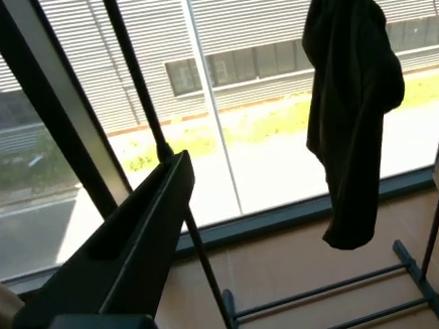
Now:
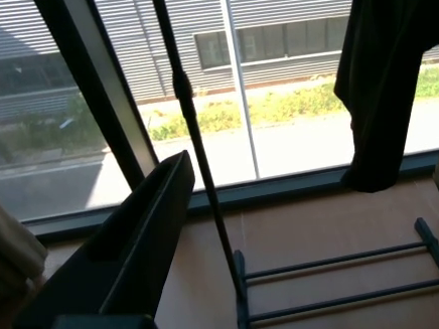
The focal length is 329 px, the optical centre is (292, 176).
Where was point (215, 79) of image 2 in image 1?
[189, 106]
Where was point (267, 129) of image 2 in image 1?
[244, 151]
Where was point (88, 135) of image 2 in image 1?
[59, 171]
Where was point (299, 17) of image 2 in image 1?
[267, 40]
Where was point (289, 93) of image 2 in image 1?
[263, 114]
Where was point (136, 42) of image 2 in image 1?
[105, 74]
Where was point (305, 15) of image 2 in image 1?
[273, 38]
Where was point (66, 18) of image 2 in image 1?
[30, 62]
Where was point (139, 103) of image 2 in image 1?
[111, 134]
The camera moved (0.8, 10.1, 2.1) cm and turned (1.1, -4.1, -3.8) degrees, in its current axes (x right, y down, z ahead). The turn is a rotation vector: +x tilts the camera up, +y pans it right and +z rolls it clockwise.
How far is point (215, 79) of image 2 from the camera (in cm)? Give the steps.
Match in image 1: (189, 106)
Lens distortion: small
Corrected for the turn = (189, 106) rotated by (-1.1, 4.1, 3.8) degrees = (219, 108)
Disparity in y = 108 - 79 = 29 px
Pixels from centre = 108 - 176 = -68 px
Depth = (focal length * move down - pixels from centre * move ahead) / disparity = (329 * 10.1 - (-68) * 2.1) / 29 = (3322.9 - (-142.8)) / 29 = 3465.7 / 29 = 119.5 cm
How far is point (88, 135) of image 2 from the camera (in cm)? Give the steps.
Match in image 1: (59, 171)
Lens distortion: small
Corrected for the turn = (59, 171) rotated by (-1.1, 4.1, 3.8) degrees = (93, 163)
Disparity in y = 163 - 135 = 28 px
Pixels from centre = 163 - 176 = -13 px
Depth = (focal length * move down - pixels from centre * move ahead) / disparity = (329 * 10.1 - (-13) * 2.1) / 28 = (3322.9 - (-27.3)) / 28 = 3350.2 / 28 = 119.6 cm
